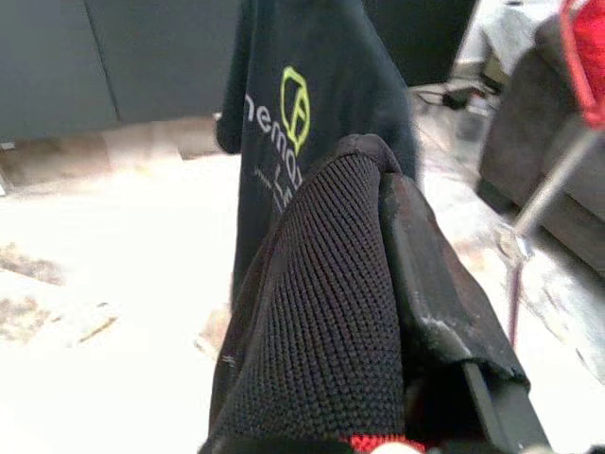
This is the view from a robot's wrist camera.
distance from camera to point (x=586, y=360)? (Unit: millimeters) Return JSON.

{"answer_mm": 892}

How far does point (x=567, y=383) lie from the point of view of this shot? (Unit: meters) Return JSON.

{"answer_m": 0.850}

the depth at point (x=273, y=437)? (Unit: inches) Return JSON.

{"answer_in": 2.3}

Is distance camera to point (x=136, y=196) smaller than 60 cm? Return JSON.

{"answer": false}

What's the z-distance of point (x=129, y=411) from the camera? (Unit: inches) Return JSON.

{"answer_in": 29.1}

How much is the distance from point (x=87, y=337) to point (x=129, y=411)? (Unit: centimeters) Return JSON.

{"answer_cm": 20.7}

